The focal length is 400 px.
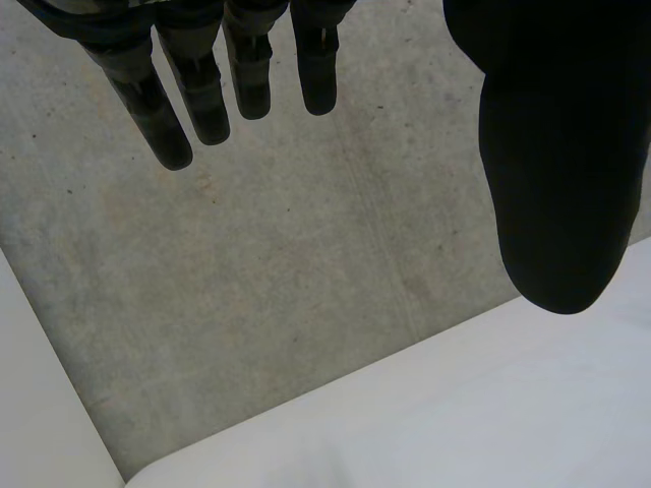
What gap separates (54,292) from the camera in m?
0.628

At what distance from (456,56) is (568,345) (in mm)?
510

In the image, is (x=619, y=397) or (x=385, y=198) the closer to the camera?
(x=619, y=397)

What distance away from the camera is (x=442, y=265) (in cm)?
74.3

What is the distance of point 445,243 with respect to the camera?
739mm

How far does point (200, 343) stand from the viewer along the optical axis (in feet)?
2.228

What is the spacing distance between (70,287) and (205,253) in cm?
21.7

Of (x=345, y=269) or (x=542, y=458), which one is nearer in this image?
(x=542, y=458)

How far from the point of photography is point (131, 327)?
0.656m

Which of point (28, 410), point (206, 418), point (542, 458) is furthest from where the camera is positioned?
point (206, 418)

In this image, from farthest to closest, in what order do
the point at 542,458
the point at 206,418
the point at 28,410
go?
the point at 206,418
the point at 28,410
the point at 542,458

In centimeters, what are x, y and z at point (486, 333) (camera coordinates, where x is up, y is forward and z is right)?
(-14.9, 68.2, 27.5)

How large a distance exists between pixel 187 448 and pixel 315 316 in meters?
0.316

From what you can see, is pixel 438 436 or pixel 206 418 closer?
pixel 438 436

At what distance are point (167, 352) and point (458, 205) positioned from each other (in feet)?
1.884

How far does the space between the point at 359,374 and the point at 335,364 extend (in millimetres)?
48

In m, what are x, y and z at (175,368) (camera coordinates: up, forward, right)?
(-0.206, 0.677, -0.257)

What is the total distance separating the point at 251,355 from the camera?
0.698m

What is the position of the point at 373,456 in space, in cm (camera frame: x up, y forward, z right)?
(-26.3, 49.7, 5.9)

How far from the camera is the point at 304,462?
535mm

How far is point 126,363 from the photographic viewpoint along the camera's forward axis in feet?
2.170

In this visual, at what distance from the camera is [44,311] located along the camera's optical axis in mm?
629

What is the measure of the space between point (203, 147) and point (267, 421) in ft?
1.534
